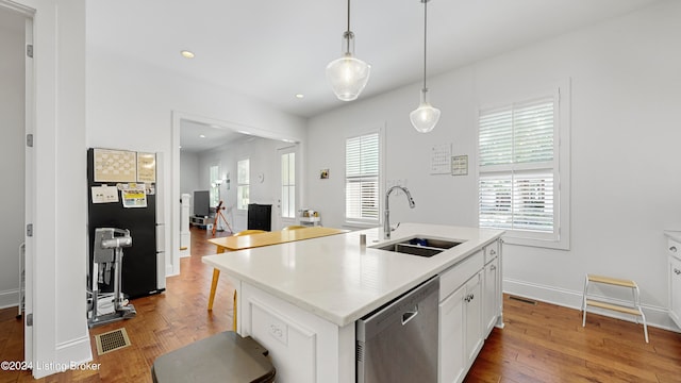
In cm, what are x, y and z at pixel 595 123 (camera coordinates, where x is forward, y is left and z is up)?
(260, -252, 67)

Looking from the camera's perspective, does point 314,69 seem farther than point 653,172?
Yes

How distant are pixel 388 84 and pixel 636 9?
2527 millimetres

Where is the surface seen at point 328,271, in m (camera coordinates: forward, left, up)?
(1.13, 0.05, -0.34)

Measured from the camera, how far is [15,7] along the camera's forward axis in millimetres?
1647

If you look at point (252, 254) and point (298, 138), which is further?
point (298, 138)

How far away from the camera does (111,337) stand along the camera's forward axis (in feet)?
7.05

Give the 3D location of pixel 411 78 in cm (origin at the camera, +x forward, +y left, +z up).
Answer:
(376, -101, 162)

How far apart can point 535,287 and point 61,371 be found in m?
4.20

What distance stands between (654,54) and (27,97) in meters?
4.95

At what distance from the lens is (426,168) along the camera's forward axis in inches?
149

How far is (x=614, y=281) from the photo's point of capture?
236 cm

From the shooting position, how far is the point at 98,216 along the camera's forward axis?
2.73 m

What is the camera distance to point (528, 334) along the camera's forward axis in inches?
86.7

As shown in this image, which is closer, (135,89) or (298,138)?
(135,89)

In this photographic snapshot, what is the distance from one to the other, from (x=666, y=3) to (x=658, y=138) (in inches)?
46.3

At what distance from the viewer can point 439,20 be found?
2.51 meters

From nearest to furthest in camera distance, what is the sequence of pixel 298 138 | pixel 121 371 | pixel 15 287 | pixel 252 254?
pixel 252 254
pixel 121 371
pixel 15 287
pixel 298 138

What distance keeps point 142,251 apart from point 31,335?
1.33 m

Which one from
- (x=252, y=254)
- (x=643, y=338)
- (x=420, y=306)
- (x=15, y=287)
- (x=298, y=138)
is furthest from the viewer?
(x=298, y=138)

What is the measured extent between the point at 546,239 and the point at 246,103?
4.66m

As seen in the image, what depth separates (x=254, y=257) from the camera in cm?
136

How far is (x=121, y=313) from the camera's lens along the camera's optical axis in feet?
8.28
